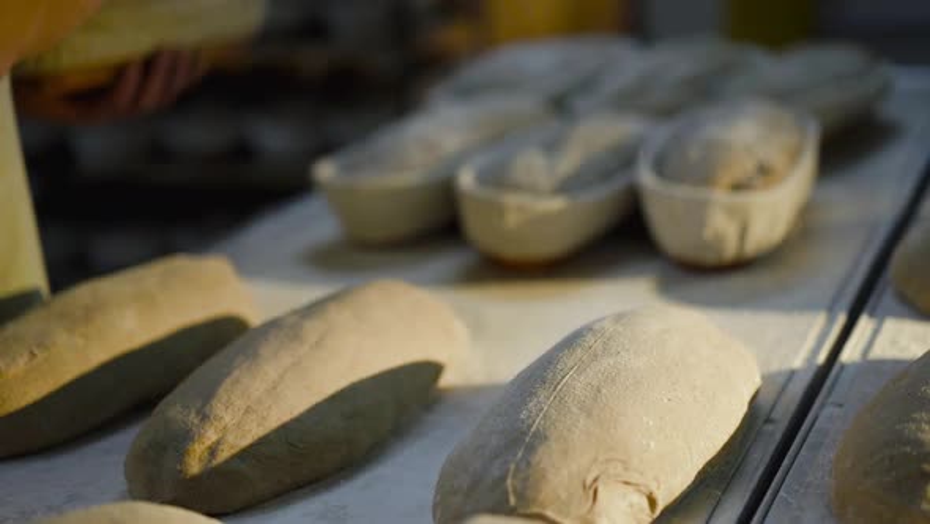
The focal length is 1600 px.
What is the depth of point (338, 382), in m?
1.02
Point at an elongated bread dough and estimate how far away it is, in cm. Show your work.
Location: (297, 398)
Endpoints: (130, 490), (451, 313)
Span in pixels = √((451 − 130)² + (490 − 313)²) = 367 px
True span ≈ 23.0 cm
Depth = focal length × true span / span in pixels = 1600 × 23.0 / 367 = 100.3 cm
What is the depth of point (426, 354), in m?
1.07
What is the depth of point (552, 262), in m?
1.29
